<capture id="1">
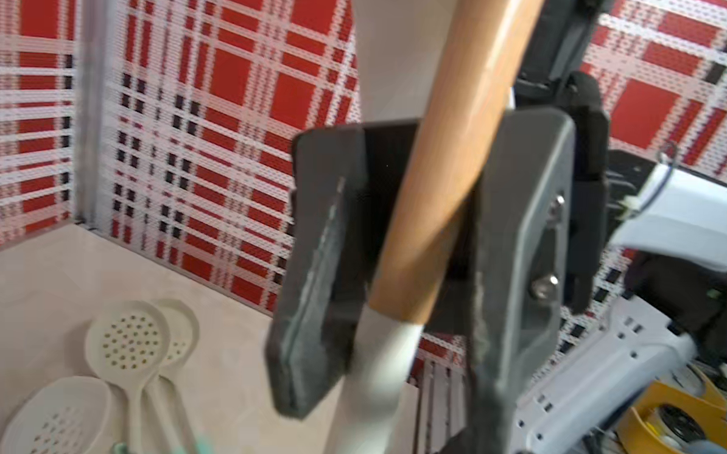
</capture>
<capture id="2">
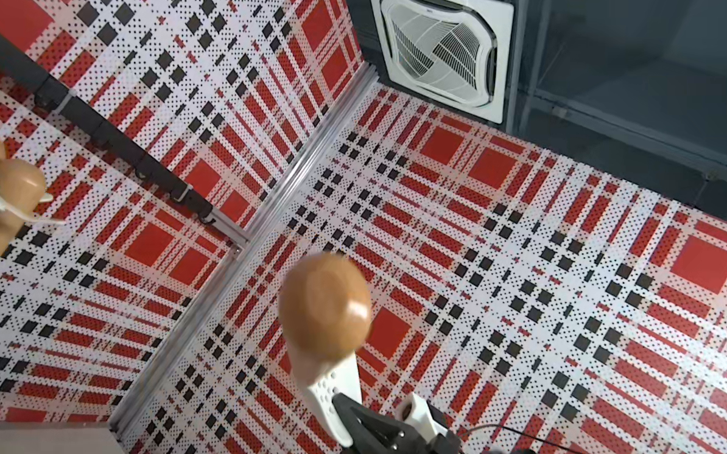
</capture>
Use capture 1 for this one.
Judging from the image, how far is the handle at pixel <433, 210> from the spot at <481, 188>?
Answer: 0.012 meters
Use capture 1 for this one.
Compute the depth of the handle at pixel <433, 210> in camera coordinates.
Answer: 0.098 meters
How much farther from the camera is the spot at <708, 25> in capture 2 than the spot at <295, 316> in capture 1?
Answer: 2.543 meters
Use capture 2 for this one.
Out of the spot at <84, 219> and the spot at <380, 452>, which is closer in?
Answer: the spot at <380, 452>
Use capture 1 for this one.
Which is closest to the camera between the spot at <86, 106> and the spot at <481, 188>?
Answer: the spot at <481, 188>
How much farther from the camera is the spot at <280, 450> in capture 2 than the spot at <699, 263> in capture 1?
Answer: 0.399 meters
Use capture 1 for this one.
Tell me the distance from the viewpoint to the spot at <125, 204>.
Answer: 0.791 meters
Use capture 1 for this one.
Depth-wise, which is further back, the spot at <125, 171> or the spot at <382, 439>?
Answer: the spot at <125, 171>
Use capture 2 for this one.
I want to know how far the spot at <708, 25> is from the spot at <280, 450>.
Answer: 3.193 meters
